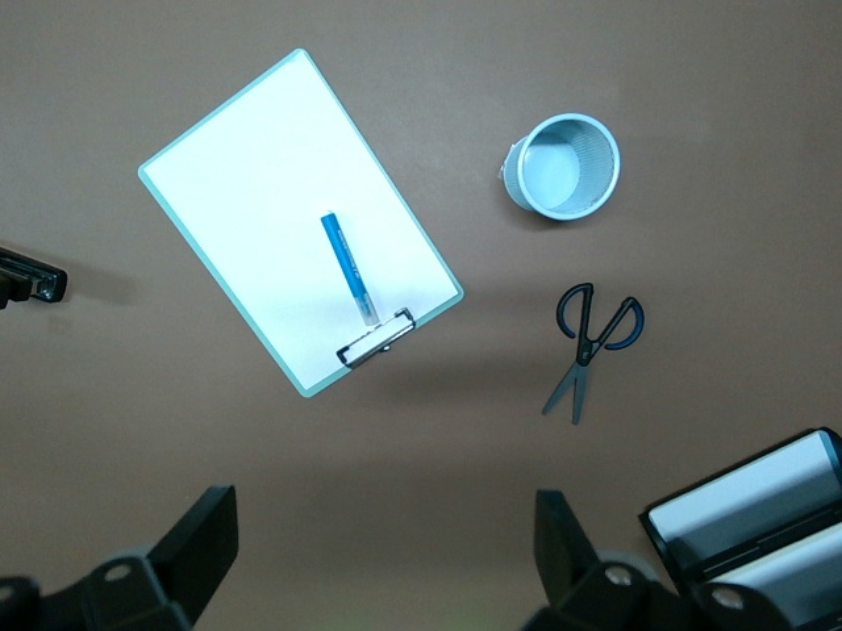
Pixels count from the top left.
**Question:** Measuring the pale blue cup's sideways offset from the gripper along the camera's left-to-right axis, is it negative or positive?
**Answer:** positive

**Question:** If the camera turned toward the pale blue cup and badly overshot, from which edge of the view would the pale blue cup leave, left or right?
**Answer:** left

